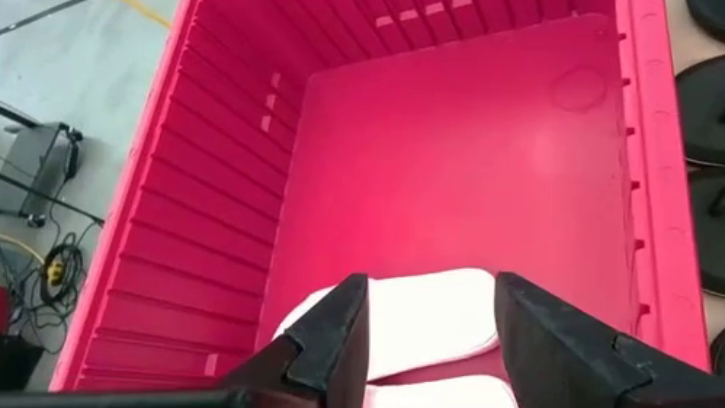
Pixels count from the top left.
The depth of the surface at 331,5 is 0.54 metres.
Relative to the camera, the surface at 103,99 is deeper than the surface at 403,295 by 2.35 metres.
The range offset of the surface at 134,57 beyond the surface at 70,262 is 0.49 metres.
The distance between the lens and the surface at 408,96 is 0.57 metres.
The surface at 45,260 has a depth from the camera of 2.38 metres.
